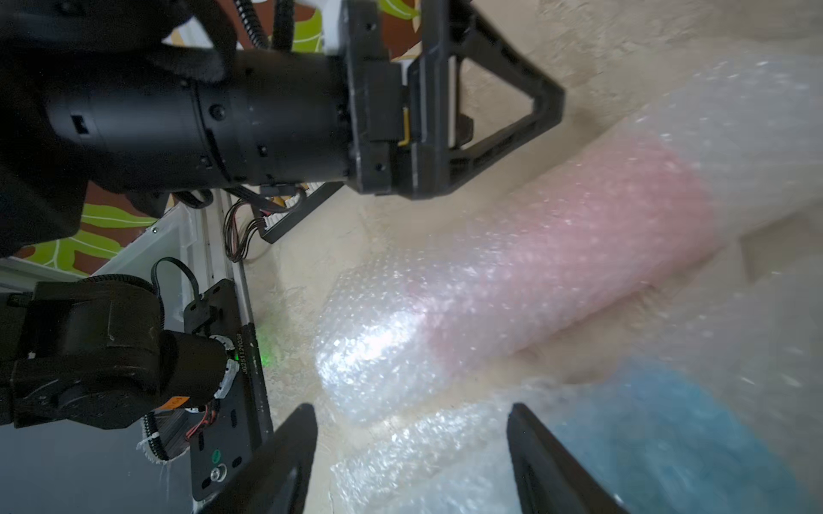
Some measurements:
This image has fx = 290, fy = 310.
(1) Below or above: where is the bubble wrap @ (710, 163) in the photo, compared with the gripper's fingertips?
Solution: above
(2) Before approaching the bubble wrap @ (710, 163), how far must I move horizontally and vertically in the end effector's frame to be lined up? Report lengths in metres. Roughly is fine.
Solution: right: 0.15, up: 0.06
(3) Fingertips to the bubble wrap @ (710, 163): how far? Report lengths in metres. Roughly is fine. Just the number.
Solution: 0.19
